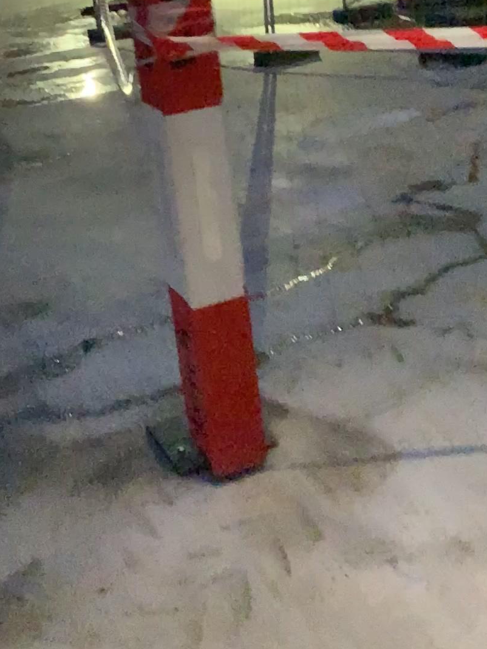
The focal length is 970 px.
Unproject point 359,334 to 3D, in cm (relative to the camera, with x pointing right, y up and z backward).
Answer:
(41, -3, -345)

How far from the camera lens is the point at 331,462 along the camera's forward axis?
8.89 ft

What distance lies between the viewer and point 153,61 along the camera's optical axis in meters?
2.22

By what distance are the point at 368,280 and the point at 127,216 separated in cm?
143

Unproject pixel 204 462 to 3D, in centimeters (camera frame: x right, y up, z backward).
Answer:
(-11, -37, -269)

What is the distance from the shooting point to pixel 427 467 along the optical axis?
8.72ft

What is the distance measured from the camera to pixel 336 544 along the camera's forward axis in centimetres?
239

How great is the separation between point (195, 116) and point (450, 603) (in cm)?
122

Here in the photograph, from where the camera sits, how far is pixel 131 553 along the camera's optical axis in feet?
7.92

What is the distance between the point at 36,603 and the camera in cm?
227

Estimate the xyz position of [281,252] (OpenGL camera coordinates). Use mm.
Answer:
(169, 318, -4277)

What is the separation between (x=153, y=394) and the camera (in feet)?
10.3

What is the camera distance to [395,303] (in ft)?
12.1

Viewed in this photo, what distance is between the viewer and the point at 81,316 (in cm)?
376
